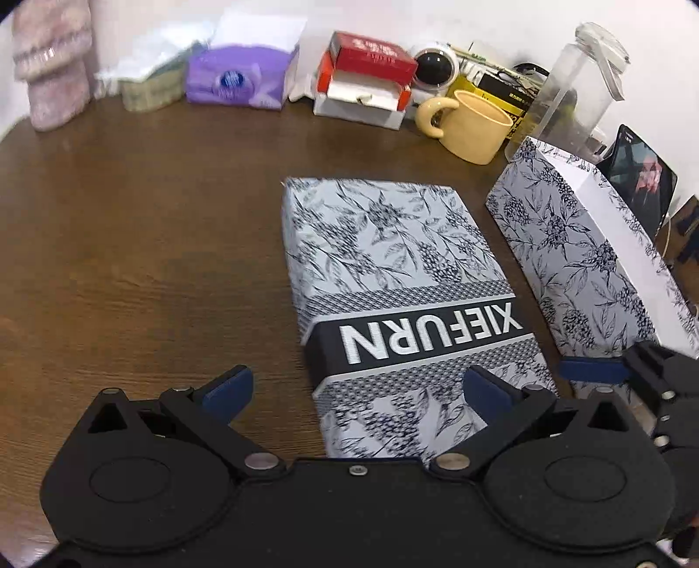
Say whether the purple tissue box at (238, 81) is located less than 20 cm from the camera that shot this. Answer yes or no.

no

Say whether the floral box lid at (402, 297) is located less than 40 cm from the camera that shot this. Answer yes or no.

yes

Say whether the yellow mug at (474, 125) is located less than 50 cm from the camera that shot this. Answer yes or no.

yes

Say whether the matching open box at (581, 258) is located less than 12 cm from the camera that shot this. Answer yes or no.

no

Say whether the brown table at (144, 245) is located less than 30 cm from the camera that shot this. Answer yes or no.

yes

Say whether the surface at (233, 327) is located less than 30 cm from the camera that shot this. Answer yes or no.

yes

